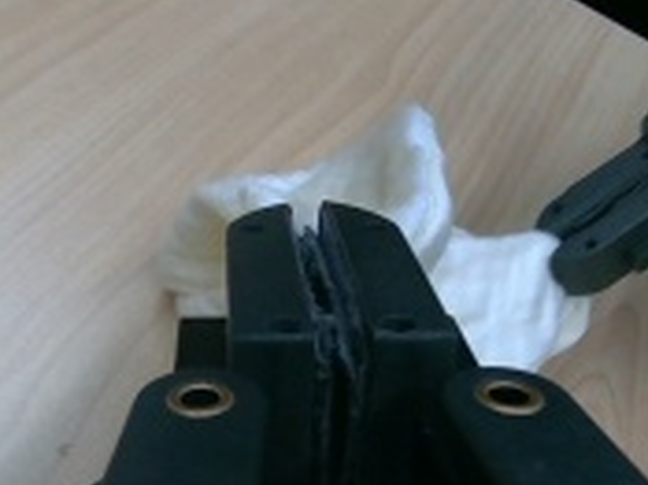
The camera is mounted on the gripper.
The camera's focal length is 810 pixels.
Along the viewing direction, how far away is the point at 105,164? Roughly is fine.
Answer:
Roughly 0.26 m
What's the camera depth reading for the point at 372,216? Roughly is fine.
Answer:
Roughly 0.11 m
Between the point at 557,98 and the point at 457,446, which is at greater depth?
Answer:
The point at 557,98
Which is closer to the camera if you compare the point at 586,49 and the point at 453,149?
Answer:
The point at 453,149
The point at 631,79: more than 0.5 m from the lens or not?
Answer:
No
what is distance between the point at 631,79 and the point at 557,98
Roughly is fine.
Answer:
Roughly 0.05 m
